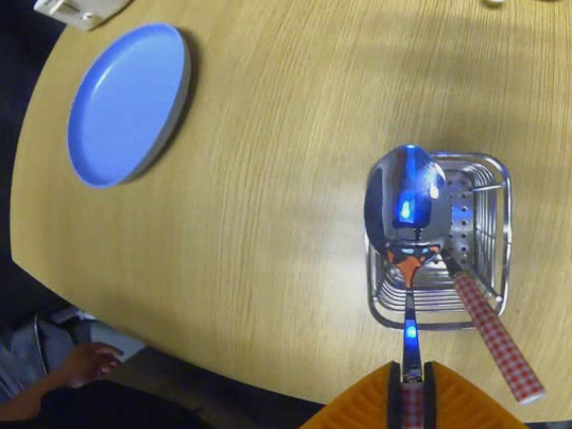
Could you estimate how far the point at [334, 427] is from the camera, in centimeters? Around 8.6 centimeters
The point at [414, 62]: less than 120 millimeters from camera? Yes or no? No
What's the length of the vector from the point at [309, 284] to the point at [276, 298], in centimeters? Around 3.6 centimeters
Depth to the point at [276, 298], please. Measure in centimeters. Around 29.4 centimeters
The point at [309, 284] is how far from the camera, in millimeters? Around 281 millimeters
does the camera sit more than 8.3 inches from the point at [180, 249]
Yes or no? Yes
